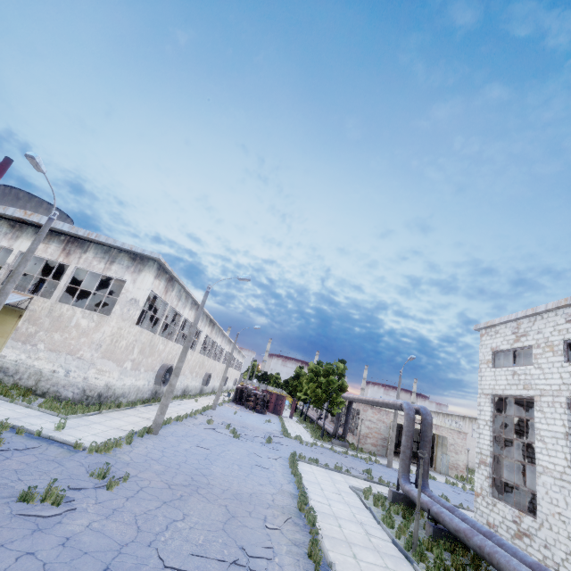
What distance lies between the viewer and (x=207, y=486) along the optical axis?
10773mm

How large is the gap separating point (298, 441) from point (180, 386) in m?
14.6

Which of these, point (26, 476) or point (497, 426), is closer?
point (26, 476)

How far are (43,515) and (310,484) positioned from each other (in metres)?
12.0

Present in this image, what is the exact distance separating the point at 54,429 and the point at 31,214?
612 inches

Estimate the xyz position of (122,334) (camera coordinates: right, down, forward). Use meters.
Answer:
(-10.27, 3.07, 18.02)

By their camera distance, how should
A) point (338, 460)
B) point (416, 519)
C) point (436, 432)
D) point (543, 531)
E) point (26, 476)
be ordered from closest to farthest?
point (26, 476) < point (416, 519) < point (543, 531) < point (338, 460) < point (436, 432)

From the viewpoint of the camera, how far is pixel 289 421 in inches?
1654

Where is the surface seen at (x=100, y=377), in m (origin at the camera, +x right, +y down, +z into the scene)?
(-11.08, 5.53, 17.09)

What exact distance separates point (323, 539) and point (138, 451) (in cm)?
825

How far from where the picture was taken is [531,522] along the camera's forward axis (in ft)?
40.7

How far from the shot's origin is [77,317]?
18203mm

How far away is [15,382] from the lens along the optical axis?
16797 millimetres

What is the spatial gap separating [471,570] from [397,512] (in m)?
5.02

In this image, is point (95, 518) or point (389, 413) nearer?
point (95, 518)

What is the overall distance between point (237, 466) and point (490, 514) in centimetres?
1306

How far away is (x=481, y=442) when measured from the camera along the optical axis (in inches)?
643

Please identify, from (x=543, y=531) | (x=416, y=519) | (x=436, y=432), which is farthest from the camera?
(x=436, y=432)

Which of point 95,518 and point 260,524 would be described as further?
point 260,524

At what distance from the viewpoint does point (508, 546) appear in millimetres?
9609

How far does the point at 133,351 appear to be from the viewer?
19922 mm

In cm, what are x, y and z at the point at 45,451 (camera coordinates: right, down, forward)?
(-827, 572, 982)

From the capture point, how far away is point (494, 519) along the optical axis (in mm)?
14188
